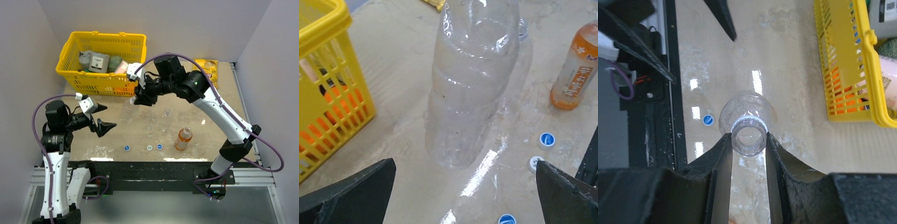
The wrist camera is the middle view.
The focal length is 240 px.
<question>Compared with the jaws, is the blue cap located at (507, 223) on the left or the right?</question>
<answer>right</answer>
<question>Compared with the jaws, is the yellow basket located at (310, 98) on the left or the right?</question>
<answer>left</answer>
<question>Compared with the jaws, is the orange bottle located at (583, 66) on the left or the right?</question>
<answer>right</answer>
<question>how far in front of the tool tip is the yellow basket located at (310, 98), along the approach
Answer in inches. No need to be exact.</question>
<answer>7 inches</answer>
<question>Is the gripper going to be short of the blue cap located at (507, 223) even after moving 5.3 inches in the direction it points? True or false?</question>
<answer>false</answer>
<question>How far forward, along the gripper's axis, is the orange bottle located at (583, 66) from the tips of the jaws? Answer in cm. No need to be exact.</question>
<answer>26 centimeters</answer>
